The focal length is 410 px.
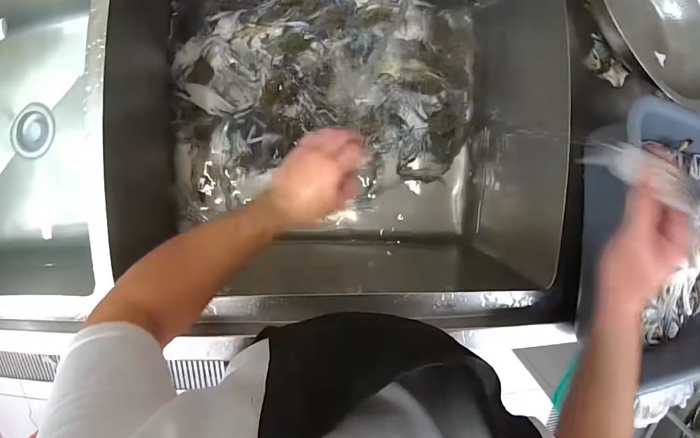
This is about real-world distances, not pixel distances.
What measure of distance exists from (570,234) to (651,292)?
0.246m

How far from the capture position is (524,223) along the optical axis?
0.649 metres

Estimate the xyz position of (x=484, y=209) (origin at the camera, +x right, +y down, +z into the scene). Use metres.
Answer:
(0.265, -0.025, 0.778)

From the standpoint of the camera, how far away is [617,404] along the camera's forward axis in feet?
0.986

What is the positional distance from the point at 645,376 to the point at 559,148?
401 mm

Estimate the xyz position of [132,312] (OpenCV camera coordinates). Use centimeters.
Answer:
(-20.4, 8.3, 33.9)

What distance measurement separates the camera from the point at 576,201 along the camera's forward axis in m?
0.516

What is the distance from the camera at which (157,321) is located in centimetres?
36.4

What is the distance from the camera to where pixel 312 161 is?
48.9 centimetres

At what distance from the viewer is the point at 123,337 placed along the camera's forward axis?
0.925ft

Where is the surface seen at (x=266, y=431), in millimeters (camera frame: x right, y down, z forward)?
(-45, 116, 199)

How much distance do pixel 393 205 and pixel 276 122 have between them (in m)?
0.279

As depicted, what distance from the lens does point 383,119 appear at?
0.742 meters

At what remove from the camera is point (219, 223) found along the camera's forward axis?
0.422m

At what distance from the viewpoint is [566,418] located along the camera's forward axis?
0.348 meters
